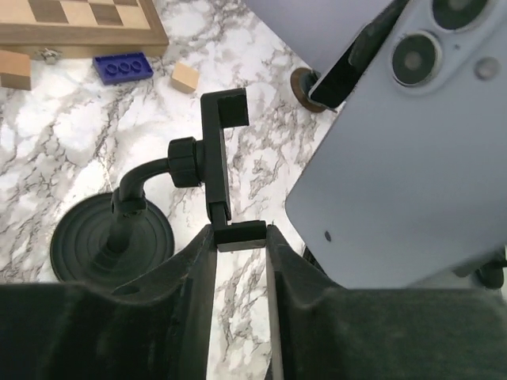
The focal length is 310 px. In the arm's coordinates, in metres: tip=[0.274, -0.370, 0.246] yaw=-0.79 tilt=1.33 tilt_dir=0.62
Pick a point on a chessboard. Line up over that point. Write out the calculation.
Chessboard: pixel (74, 28)
Where the gripper would land: (242, 232)
Offset right in the image ~ -0.114 m
Offset up in the image ~ 0.265 m
Image right, in the arm's axes = (cos(yaw), sin(yaw)) = (cos(-0.79), sin(-0.79)) = (0.704, -0.710)
Image up, in the arm's axes = (-sin(yaw), cos(yaw)) = (0.710, 0.704)
Move = offset right * image right + offset up * image up = -0.114 * (0.704, -0.710) + 0.265 * (0.710, 0.704) = (0.108, 0.268) m
Goal = tip + move = (0.274, -0.370) + (0.108, 0.268) = (0.382, -0.102) m
Distance to move = sqrt(0.108**2 + 0.268**2) = 0.289 m
Already lined up (within 0.02 m)? 0.289 >= 0.02, so no
